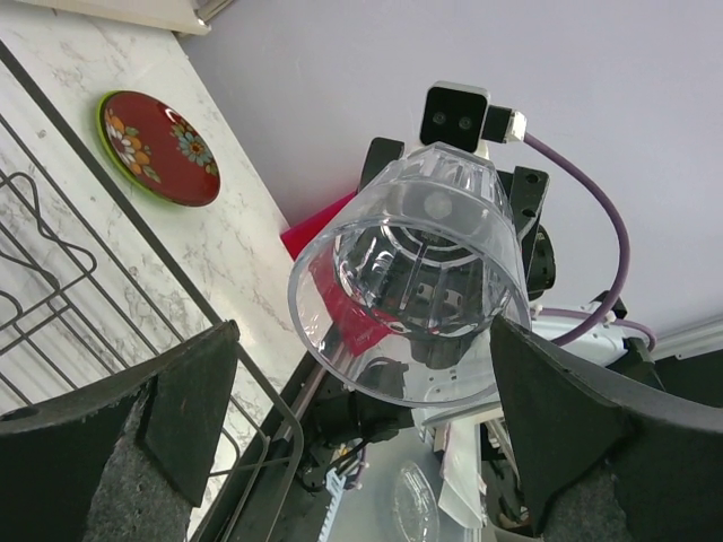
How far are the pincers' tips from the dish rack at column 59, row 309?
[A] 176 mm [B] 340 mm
B
